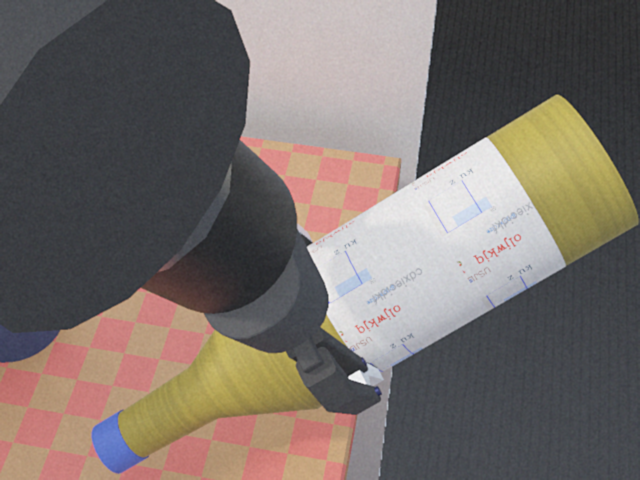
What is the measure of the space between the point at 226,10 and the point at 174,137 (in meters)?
0.032

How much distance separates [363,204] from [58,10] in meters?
0.458

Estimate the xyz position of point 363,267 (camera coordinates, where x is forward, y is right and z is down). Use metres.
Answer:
(0.425, 0.021, 0.013)

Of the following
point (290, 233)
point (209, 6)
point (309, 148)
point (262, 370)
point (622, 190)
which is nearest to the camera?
point (209, 6)

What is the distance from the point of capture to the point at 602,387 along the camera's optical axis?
4.902ft

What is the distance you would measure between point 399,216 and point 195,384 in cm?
13.9

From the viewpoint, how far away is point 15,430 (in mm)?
520

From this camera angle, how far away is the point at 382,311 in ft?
1.387

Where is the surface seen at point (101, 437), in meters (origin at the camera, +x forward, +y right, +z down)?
(0.473, -0.117, 0.106)

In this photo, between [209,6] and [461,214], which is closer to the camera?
[209,6]

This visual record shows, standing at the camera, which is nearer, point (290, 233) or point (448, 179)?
point (290, 233)

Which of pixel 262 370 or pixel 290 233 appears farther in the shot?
pixel 262 370

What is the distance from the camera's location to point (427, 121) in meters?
1.859

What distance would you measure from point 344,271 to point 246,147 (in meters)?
0.142

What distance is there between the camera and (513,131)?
1.402 feet

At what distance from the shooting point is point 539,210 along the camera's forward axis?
0.409m

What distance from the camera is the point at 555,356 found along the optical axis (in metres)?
1.530

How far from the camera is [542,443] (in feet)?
4.712

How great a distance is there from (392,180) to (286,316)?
12.74 inches

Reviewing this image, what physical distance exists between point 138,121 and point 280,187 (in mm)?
125

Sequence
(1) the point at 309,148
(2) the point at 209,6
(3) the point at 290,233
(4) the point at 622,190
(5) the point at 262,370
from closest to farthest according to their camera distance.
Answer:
1. (2) the point at 209,6
2. (3) the point at 290,233
3. (4) the point at 622,190
4. (5) the point at 262,370
5. (1) the point at 309,148

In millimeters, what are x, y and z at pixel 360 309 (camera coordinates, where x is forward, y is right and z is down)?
(423, 19, 33)

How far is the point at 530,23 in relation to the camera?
203.8 centimetres
